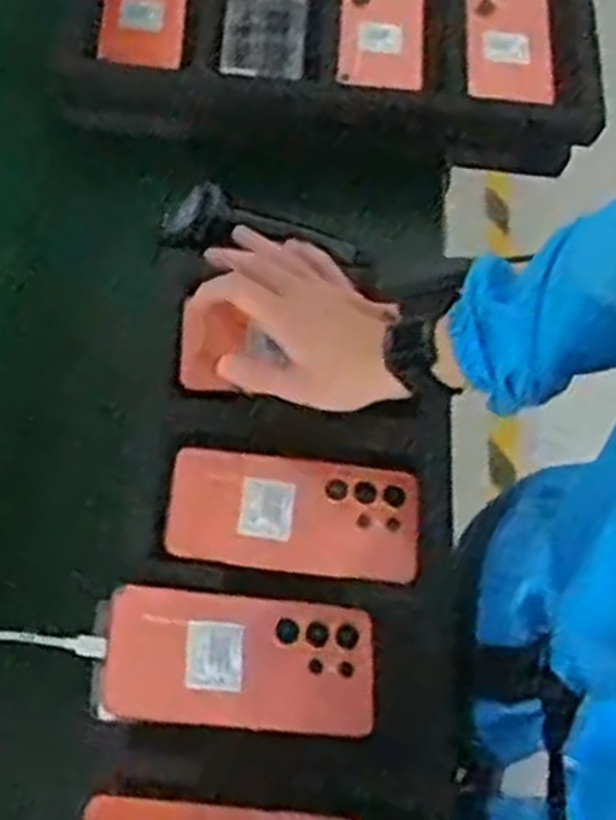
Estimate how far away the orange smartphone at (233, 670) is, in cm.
64.5
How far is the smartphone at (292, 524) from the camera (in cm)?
69.0
